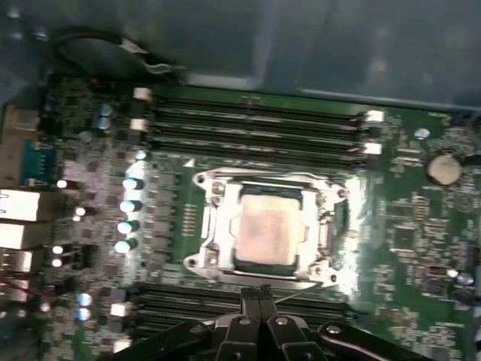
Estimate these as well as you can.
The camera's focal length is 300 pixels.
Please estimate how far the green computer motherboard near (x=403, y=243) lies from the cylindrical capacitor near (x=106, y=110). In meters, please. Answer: roughly 0.215 m
